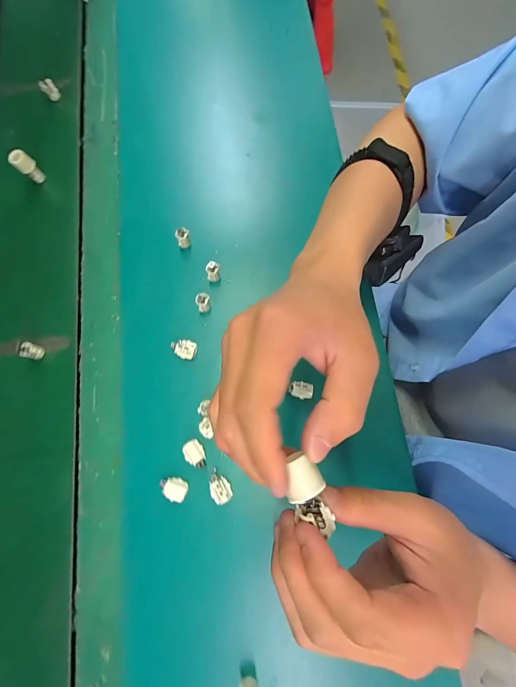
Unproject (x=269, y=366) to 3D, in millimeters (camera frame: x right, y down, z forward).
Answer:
(5, 10, 139)

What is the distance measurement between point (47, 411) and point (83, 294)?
0.151m

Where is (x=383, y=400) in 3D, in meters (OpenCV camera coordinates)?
(0.146, 0.067, 0.365)

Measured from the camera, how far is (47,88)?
0.459 metres

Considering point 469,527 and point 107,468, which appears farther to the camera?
point 107,468

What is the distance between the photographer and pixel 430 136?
10.53 inches

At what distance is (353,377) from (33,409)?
0.395 metres

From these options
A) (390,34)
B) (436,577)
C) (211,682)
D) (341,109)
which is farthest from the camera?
(390,34)

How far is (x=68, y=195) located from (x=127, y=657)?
0.617 metres

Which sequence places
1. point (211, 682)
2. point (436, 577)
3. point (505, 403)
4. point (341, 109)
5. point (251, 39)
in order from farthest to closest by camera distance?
point (341, 109), point (251, 39), point (211, 682), point (505, 403), point (436, 577)

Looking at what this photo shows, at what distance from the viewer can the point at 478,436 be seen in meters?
0.269

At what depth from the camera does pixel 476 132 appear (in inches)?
9.26

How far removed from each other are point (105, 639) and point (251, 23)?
813 mm

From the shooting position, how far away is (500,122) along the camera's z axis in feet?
0.725

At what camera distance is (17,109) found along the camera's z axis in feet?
1.553

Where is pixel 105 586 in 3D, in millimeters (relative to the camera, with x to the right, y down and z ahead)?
(-150, 241, 310)

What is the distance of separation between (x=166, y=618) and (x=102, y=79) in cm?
71.0

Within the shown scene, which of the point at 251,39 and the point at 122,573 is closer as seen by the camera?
the point at 122,573

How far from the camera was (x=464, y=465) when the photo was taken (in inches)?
8.63

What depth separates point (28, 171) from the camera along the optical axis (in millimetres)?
417

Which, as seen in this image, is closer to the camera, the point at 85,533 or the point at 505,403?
the point at 505,403

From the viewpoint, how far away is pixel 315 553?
147 millimetres

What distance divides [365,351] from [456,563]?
0.120m
